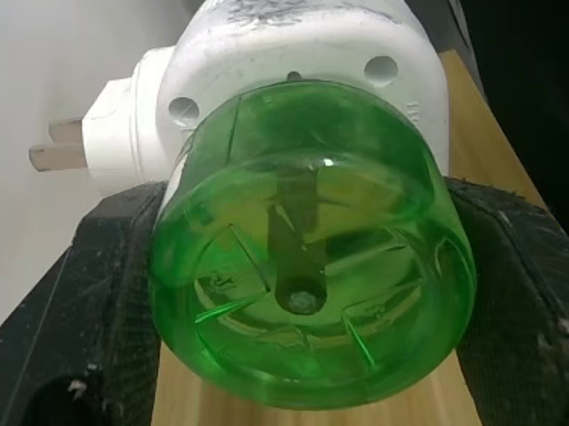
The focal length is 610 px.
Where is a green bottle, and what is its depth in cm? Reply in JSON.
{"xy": [315, 271], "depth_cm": 7.7}
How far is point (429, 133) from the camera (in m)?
0.106
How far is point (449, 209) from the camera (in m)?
0.075
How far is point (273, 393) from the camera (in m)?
0.083
